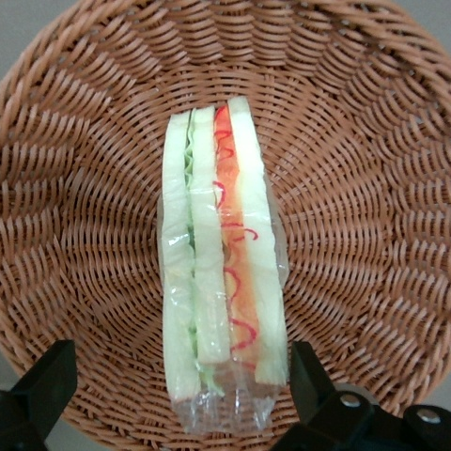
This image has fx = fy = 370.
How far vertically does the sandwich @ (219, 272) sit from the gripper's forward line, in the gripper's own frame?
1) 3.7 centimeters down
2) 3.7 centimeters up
2
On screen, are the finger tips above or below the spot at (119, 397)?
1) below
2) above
2
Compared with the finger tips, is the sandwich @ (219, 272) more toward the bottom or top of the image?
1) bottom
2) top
2
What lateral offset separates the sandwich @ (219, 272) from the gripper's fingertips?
1.5 centimeters right.
